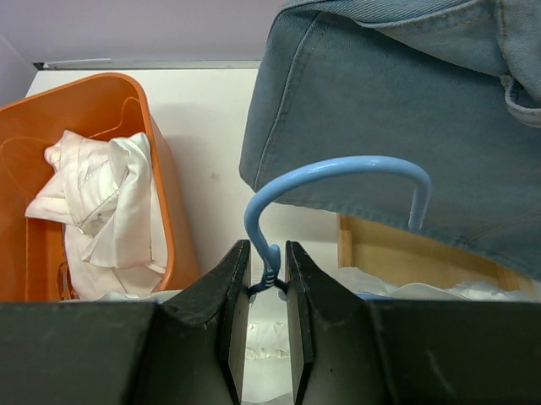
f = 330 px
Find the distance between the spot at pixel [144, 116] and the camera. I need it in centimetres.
approx. 45.3 centimetres
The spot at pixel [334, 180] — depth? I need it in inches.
approx. 15.2 inches
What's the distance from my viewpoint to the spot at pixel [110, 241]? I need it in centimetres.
approx. 40.7 centimetres
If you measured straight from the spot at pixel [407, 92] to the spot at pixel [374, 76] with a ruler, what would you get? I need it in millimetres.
approx. 25 millimetres
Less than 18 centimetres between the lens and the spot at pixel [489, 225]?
no
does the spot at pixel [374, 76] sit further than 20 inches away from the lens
no
